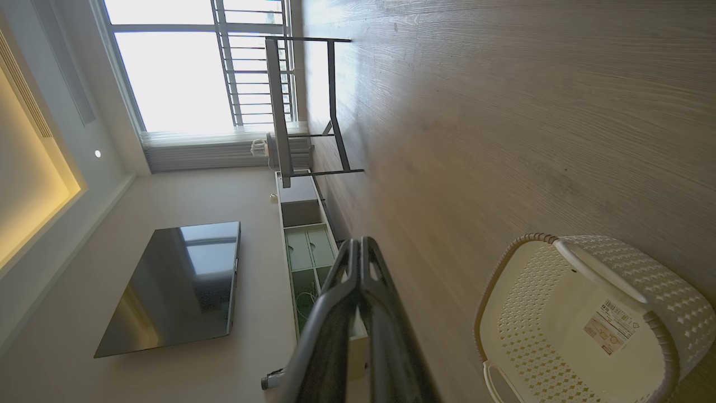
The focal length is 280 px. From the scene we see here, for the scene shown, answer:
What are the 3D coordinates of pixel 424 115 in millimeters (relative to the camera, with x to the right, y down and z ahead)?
(215, -273, 888)

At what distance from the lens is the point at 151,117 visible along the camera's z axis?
3.19 metres

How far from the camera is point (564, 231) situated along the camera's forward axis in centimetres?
47.5

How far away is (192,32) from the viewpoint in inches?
113.91

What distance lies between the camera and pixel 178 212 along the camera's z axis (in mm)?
2674

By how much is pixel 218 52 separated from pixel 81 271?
97.68 inches

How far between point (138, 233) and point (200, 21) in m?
2.26

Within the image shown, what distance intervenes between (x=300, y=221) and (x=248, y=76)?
2035 mm

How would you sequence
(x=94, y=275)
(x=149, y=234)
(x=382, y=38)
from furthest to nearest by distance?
1. (x=149, y=234)
2. (x=94, y=275)
3. (x=382, y=38)

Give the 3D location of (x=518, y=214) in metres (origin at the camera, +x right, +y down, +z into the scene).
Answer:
(0.333, 0.030, 0.572)

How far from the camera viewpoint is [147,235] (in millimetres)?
2385

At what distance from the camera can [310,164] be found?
355.8 cm

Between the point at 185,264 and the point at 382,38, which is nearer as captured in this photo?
the point at 382,38

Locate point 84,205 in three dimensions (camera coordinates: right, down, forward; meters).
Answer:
(-2.576, 0.052, 2.511)

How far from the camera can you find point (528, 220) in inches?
21.58

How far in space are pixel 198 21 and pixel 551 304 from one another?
12.330 ft

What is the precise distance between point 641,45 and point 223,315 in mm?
1996

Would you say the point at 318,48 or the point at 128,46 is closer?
the point at 318,48

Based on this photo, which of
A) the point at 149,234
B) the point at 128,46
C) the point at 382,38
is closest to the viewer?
the point at 382,38

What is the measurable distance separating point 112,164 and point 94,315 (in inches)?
78.24

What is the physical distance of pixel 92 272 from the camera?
200.1 centimetres

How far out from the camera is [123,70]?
9.312ft

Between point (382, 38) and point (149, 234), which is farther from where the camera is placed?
point (149, 234)
